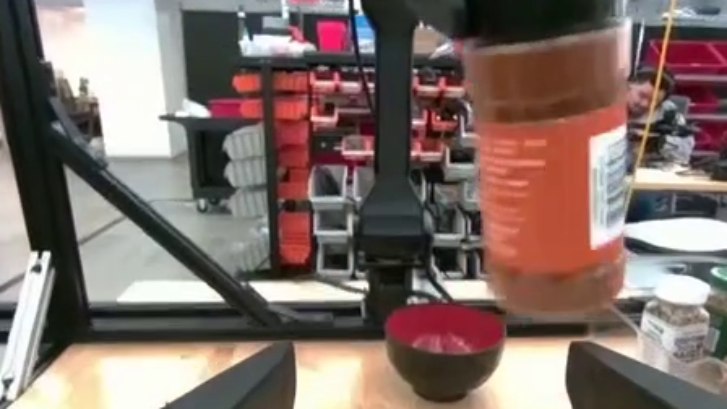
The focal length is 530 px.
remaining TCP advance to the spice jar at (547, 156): 5 cm
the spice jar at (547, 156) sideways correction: right: 4 cm
